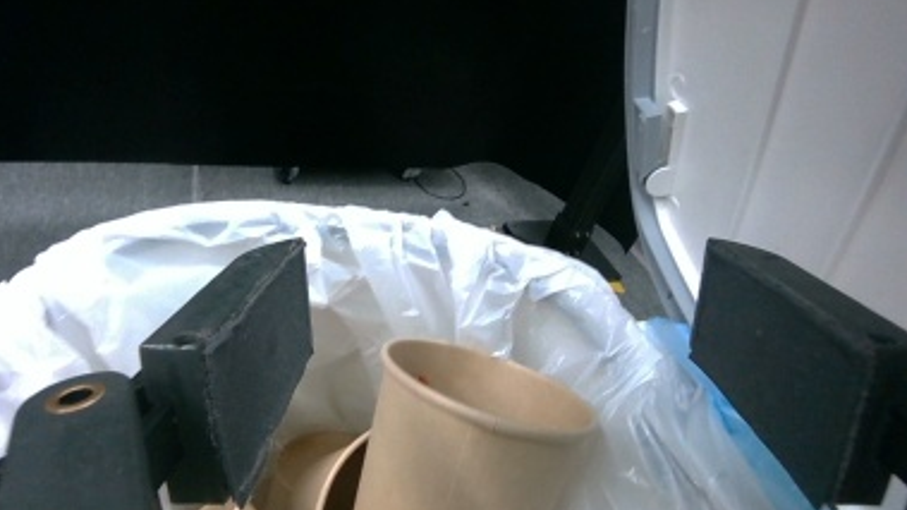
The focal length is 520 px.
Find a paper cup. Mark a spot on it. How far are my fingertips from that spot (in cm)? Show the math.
Where the fingertips would meet: pixel (499, 264), depth ≈ 11.2 cm
Paper cup: pixel (482, 427), depth ≈ 13.5 cm
Forward = object depth − fingertip depth = 13.5 − 11.2 = 2.3 cm
Right of the fingertips ≈ -0.3 cm
Down from the fingertips ≈ 4.4 cm
Total distance = √(forward² + right² + down²) = √(2.3² + (-0.3)² + 4.4²) = 5.0 cm
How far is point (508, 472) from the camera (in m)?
0.14
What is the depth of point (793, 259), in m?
0.13
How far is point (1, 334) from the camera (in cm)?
13.1
